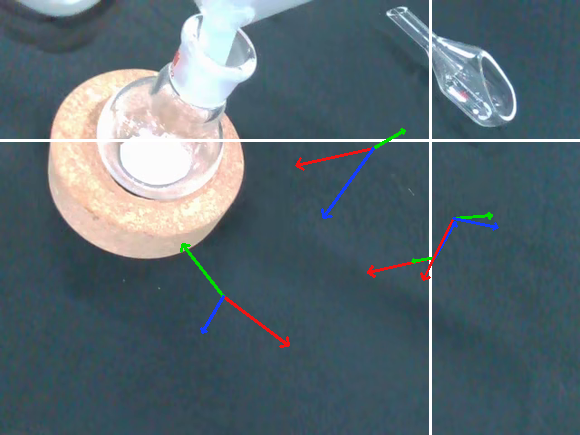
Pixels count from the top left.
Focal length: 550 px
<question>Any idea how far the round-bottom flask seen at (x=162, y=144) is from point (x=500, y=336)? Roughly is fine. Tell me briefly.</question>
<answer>About 216 millimeters, straight-line.</answer>
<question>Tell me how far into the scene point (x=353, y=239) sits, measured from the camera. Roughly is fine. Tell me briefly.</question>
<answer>Approximately 296 millimeters.</answer>
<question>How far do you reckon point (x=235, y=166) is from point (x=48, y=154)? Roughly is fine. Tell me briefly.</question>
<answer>Approximately 82 millimeters.</answer>
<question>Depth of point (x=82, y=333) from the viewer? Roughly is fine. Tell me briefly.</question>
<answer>The depth is 222 millimeters.</answer>
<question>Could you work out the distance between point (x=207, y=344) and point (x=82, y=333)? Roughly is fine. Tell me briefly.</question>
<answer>It's about 51 millimeters.</answer>
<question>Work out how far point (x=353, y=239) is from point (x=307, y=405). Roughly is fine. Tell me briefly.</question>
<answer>They're about 90 millimeters apart.</answer>
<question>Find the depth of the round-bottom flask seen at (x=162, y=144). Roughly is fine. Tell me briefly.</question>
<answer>It's about 212 millimeters away.</answer>
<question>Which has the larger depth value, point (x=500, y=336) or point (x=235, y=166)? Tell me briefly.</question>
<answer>That's point (x=500, y=336).</answer>
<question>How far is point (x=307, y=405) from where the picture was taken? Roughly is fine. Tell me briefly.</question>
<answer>Depth: 249 millimeters.</answer>
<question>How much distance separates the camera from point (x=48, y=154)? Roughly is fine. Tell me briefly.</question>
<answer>That's 244 millimeters.</answer>
